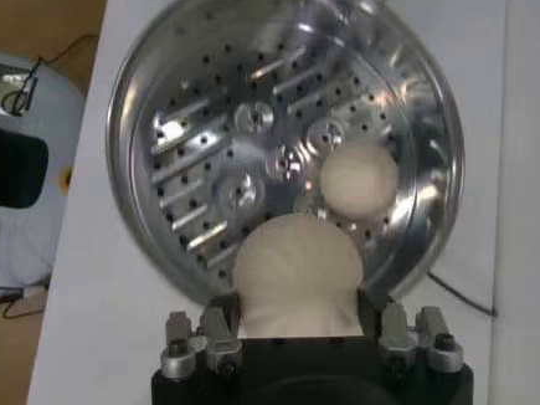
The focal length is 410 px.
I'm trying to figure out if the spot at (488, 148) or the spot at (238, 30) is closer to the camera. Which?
The spot at (238, 30) sits closer.
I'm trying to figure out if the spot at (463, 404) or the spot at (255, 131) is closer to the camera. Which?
The spot at (463, 404) sits closer.
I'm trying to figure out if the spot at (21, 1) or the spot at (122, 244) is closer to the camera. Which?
The spot at (122, 244) sits closer.
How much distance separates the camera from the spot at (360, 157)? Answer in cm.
Looks like 37.8 cm.
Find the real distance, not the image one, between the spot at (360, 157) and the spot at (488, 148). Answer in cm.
It's about 34.2 cm.
